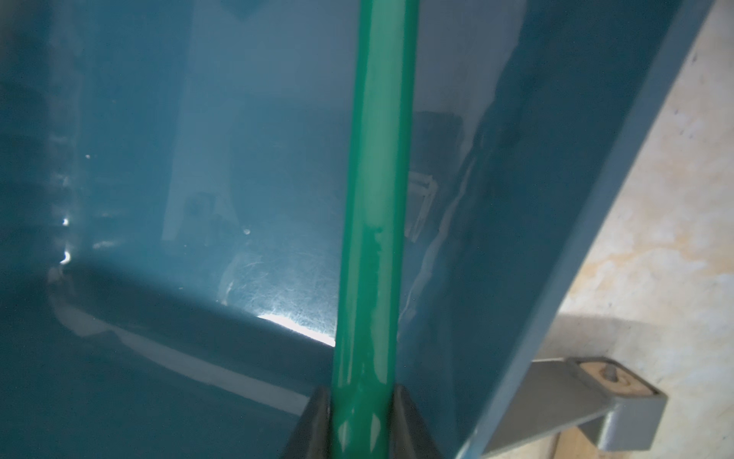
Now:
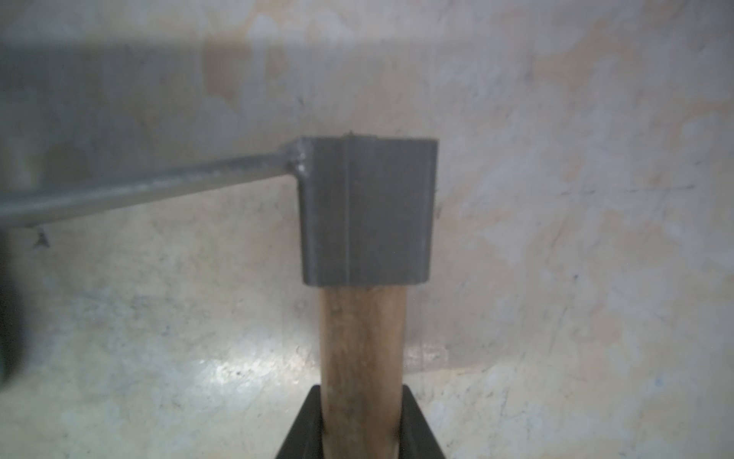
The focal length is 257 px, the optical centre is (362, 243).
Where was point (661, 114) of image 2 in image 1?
out of view
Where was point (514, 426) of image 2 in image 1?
out of view
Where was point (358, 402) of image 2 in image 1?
out of view
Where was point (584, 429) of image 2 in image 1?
out of view
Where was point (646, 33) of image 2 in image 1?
out of view
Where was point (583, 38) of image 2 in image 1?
out of view
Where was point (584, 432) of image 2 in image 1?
out of view
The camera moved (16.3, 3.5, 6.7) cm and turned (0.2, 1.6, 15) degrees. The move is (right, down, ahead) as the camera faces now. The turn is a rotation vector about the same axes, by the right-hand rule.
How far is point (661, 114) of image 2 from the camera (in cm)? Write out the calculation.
In image 1: out of view, so can't triangulate
Depth by eye ~ 8.5 cm
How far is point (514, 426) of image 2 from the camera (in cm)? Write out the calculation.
In image 1: out of view, so can't triangulate
Depth by eye ~ 11.1 cm
